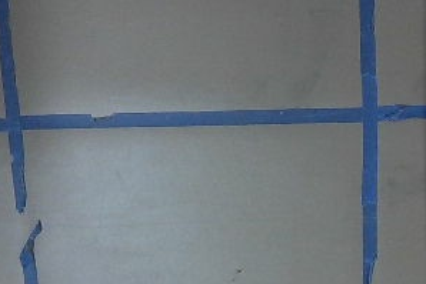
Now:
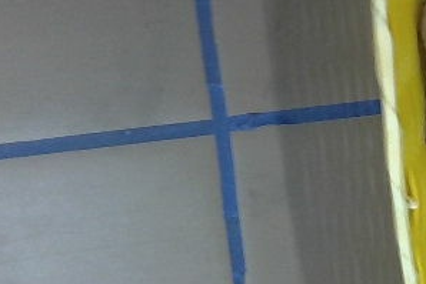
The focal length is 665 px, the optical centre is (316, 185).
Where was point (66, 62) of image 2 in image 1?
[233, 41]
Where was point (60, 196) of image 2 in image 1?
[210, 167]
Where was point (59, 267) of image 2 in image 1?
[200, 235]
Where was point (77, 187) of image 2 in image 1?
[227, 161]
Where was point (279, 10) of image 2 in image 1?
out of view
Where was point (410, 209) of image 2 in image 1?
out of view
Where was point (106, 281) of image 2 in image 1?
[242, 253]
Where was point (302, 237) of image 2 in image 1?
out of view
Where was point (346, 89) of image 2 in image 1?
out of view
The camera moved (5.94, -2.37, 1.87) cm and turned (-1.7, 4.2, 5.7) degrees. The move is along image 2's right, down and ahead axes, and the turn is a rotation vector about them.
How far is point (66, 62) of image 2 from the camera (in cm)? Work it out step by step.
Match in image 1: (233, 41)
Lens distortion: small
With the camera's turn undone = (233, 41) rotated by (1.7, -4.2, -5.7) degrees = (167, 30)
Disparity in x = 167 - 66 = 101 px
Pixels from centre = 167 - 316 = -149 px
Depth = (focal length * move right - pixels from centre * move ahead) / disparity = (665 * 5.94 - (-149) * 1.87) / 101 = (3950.1 - (-278.63)) / 101 = 4228.73 / 101 = 41.9 cm
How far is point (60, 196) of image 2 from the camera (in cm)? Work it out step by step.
Match in image 1: (210, 167)
Lens distortion: small
With the camera's turn undone = (210, 167) rotated by (1.7, -4.2, -5.7) degrees = (157, 160)
Disparity in x = 157 - 60 = 97 px
Pixels from centre = 157 - 316 = -159 px
Depth = (focal length * move right - pixels from centre * move ahead) / disparity = (665 * 5.94 - (-159) * 1.87) / 97 = (3950.1 - (-297.33)) / 97 = 4247.43 / 97 = 43.8 cm
